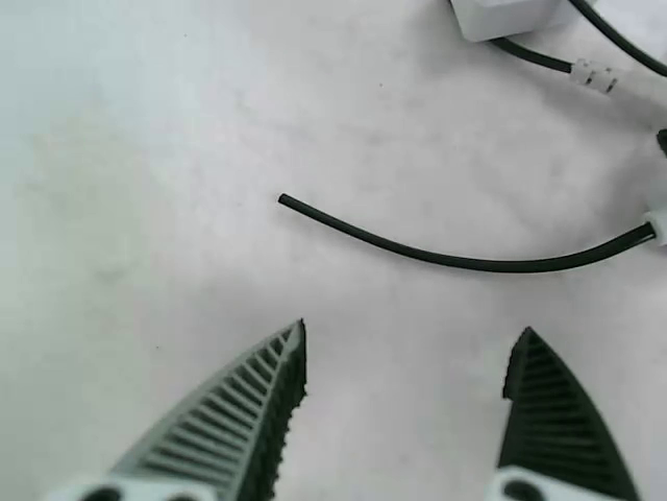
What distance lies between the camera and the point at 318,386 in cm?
16.5

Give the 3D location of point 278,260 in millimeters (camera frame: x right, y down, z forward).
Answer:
(-21, 3, 172)

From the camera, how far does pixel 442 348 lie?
0.162 meters

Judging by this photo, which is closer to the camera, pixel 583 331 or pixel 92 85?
pixel 583 331

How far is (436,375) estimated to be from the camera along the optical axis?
16.1cm

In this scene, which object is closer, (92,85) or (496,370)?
(496,370)

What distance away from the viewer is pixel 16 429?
17.6 cm

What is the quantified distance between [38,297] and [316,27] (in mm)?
149

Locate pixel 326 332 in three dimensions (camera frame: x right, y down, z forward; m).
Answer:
(-0.003, 0.028, 0.167)

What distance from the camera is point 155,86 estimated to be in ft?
0.616

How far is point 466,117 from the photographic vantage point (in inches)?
6.76

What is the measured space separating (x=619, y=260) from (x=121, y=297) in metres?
0.177

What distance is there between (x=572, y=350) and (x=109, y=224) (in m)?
0.173

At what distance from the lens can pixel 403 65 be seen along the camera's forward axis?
0.177 m

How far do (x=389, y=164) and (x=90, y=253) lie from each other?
11.9 centimetres

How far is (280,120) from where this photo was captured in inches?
7.07

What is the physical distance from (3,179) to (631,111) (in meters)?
0.240

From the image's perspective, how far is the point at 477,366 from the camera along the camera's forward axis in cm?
15.9

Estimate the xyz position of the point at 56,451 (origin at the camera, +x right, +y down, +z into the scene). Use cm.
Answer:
(-10.2, 7.3, 17.3)

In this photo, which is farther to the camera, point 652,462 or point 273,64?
point 273,64

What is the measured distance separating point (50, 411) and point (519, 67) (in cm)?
21.3
